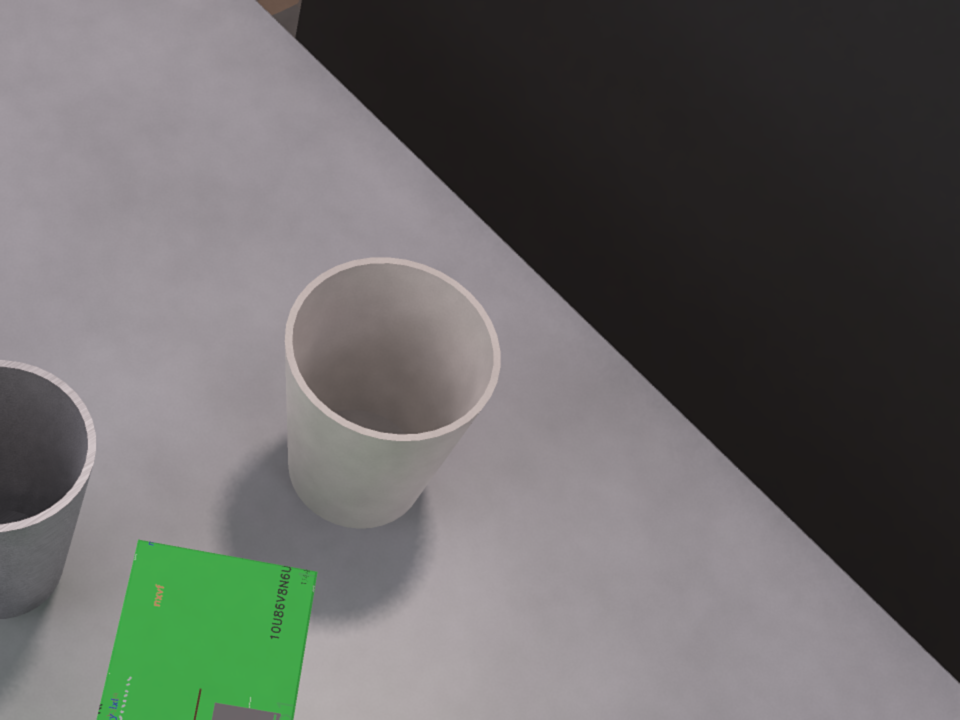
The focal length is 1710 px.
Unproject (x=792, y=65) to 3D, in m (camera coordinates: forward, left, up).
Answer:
(0.855, -0.157, 0.148)

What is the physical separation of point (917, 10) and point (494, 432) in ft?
0.903

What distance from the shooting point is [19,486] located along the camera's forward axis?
0.711 m

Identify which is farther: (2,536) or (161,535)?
(161,535)

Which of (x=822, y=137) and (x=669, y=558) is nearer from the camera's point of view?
(x=669, y=558)

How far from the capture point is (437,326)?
2.410ft

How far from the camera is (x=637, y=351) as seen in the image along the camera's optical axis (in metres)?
1.076

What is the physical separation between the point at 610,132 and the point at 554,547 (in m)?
0.304

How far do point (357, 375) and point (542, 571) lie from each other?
4.78 inches

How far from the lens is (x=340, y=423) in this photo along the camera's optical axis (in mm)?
668

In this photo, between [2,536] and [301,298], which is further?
[301,298]

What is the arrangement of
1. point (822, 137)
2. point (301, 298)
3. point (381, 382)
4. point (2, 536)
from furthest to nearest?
1. point (822, 137)
2. point (381, 382)
3. point (301, 298)
4. point (2, 536)

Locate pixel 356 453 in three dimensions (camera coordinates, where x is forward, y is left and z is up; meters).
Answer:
(0.685, 0.050, -0.038)

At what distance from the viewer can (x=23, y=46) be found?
867mm

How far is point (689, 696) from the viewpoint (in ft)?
2.458

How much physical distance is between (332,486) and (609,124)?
1.143 feet

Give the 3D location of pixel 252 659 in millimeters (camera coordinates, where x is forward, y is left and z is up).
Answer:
(537, 72, -94)

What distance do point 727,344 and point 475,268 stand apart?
8.57 inches

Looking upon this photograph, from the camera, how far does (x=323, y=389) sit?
765 millimetres

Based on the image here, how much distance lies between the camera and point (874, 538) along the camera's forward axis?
1.000m

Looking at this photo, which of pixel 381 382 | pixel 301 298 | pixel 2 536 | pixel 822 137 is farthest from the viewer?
pixel 822 137

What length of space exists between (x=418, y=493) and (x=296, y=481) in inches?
2.15

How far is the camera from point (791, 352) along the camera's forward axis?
38.14 inches
